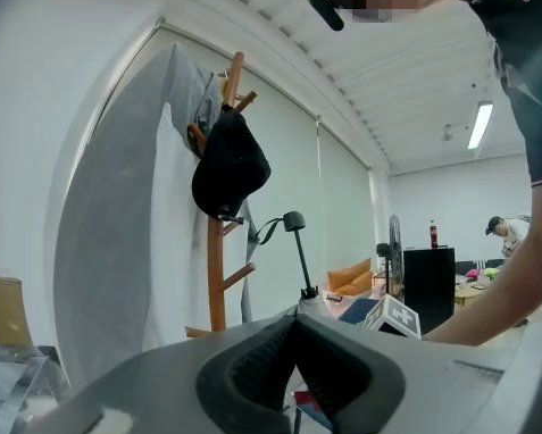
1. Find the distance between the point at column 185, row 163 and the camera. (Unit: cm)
Approx. 32.2 centimeters
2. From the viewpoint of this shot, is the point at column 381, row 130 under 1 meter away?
No
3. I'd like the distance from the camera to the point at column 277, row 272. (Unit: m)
Approx. 1.196 meters
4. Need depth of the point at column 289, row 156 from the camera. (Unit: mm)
Approx. 1452 millimeters
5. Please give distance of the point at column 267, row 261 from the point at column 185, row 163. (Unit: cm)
Approx. 93.7 centimeters
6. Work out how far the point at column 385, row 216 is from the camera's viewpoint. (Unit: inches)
Approx. 112.9 inches
